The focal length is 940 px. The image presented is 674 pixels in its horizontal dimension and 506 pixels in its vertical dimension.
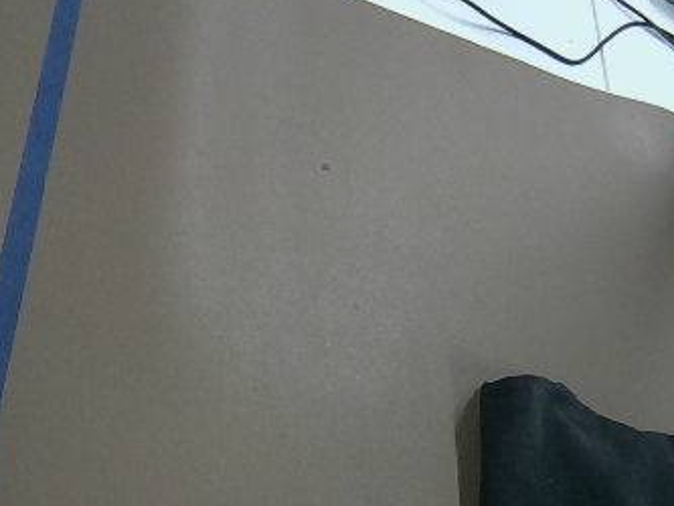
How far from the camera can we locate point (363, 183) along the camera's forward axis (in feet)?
1.414

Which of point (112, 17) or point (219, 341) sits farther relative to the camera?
point (112, 17)

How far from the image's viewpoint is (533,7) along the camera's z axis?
0.763 meters

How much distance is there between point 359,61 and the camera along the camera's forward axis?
471mm

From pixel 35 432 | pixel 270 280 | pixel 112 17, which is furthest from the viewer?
pixel 112 17

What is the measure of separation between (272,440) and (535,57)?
1.565 ft

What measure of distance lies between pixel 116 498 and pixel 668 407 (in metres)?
0.271

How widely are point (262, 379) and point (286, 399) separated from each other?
1.2 cm

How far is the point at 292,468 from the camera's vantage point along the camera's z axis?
1.117 ft

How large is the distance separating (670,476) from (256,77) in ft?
0.844

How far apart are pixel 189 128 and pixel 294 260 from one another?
0.071 m

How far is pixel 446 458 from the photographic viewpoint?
37.4 cm

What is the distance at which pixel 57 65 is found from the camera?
0.390 m

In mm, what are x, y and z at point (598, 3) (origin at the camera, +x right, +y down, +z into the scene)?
(217, -207, 809)

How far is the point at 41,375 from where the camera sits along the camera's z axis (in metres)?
0.318

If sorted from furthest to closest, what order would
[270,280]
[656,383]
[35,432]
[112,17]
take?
[656,383] > [112,17] > [270,280] > [35,432]

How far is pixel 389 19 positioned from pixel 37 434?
29.1 cm

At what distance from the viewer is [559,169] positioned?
1.634 feet

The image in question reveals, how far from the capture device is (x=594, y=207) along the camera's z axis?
1.621 feet

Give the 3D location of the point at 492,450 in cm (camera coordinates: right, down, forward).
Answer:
(6.3, 8.0, 37.7)

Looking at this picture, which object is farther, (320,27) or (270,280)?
(320,27)

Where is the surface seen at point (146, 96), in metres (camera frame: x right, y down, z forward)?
(-0.079, -0.065, 0.402)

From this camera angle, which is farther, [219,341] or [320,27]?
[320,27]
